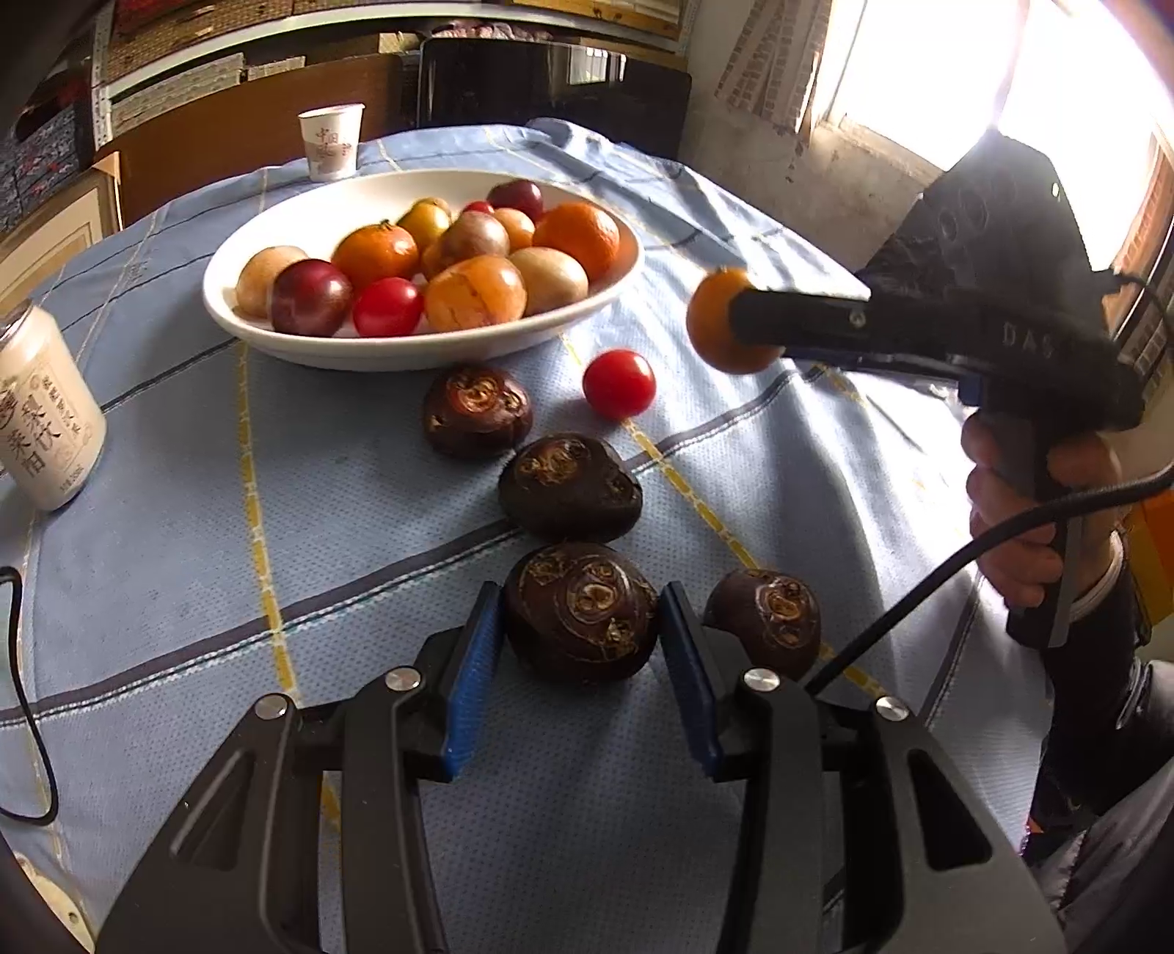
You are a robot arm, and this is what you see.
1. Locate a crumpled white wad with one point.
No crumpled white wad in view
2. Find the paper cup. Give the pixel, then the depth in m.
(331, 140), 0.31 metres
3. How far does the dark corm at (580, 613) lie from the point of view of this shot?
Roughly 0.11 metres
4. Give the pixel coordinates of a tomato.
(618, 384)
